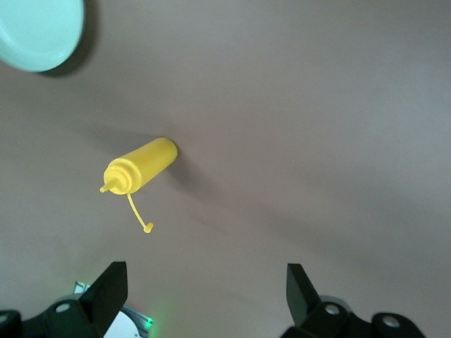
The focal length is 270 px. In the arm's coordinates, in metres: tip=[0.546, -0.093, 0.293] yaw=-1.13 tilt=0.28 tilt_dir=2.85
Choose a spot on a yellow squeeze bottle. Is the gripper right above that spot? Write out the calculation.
Yellow squeeze bottle: at (129, 172)
Going straight down, the gripper lands at: (252, 150)
Offset right in the picture ~ -0.140 m
Offset up in the picture ~ 0.002 m
Picture right, in the arm's axes = (cos(yaw), sin(yaw)) = (cos(-1.13), sin(-1.13)) = (0.427, -0.904)
Picture up, in the arm's axes = (-sin(yaw), cos(yaw)) = (0.904, 0.427)
Move = offset right * picture right + offset up * picture up = -0.140 * (0.427, -0.904) + 0.002 * (0.904, 0.427) = (-0.058, 0.127) m
Goal = tip + move = (0.546, -0.093) + (-0.058, 0.127) = (0.488, 0.034) m
Distance to move = sqrt((-0.058)**2 + 0.127**2) = 0.140 m
Lined up (within 0.02 m)? 0.140 >= 0.02, so no
